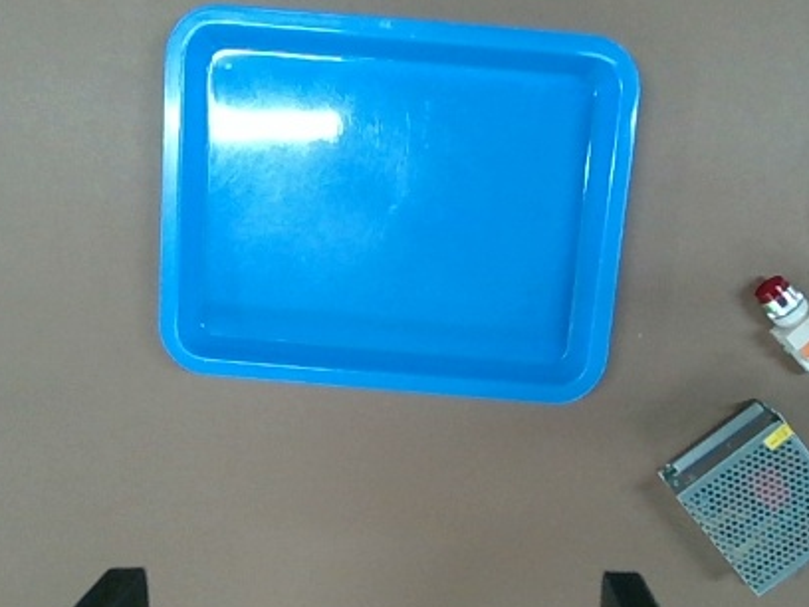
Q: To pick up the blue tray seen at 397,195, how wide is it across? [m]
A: I'd put it at 0.334 meters.
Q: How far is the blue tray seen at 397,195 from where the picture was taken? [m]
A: The camera is 0.578 meters from the blue tray seen at 397,195.
